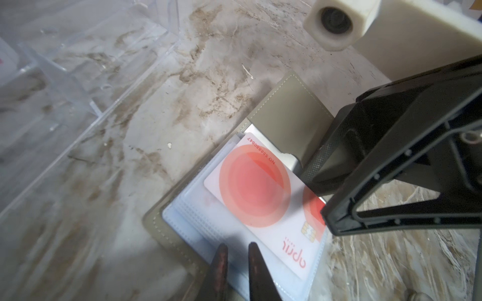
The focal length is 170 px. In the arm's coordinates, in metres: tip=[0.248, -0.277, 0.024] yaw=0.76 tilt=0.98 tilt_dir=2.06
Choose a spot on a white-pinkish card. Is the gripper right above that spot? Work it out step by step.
White-pinkish card: pixel (253, 184)
Going straight down, the gripper lands at: (236, 252)
Gap right in the picture ≈ 0.011 m
Gap up in the picture ≈ 0.038 m
Picture right, in the arm's axes = (cos(yaw), sin(yaw)) = (cos(0.76), sin(0.76)) = (0.725, 0.689)
Picture up, in the arm's axes = (-sin(yaw), cos(yaw)) = (-0.689, 0.725)
Move = gap right × picture right + gap up × picture up = 0.011 × (0.725, 0.689) + 0.038 × (-0.689, 0.725) = (-0.018, 0.035) m
Target = tip + move = (0.248, -0.277) + (-0.018, 0.035) = (0.230, -0.242) m
Length of the move = √((-0.018)² + 0.035²) = 0.039 m
Lined up (within 0.02 m)? 0.039 ≥ 0.02, so no
